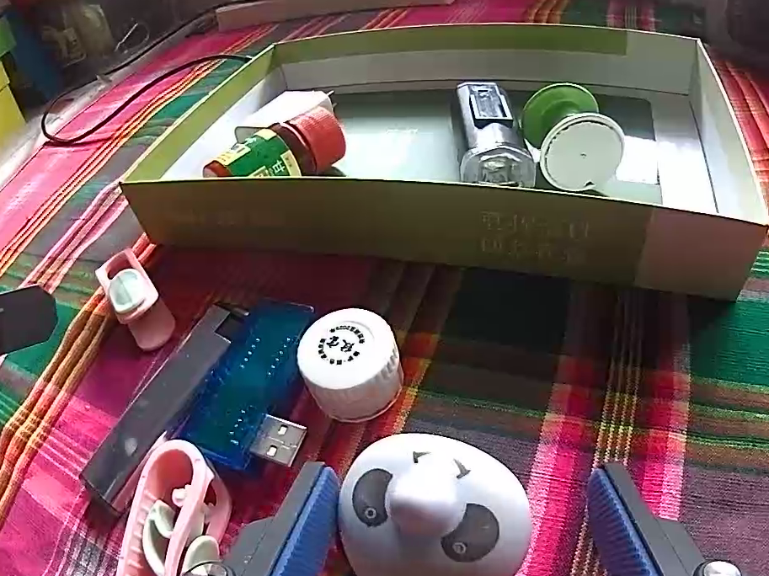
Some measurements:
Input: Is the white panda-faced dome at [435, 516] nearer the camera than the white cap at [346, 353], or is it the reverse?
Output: white panda-faced dome
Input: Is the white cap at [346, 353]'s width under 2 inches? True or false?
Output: True
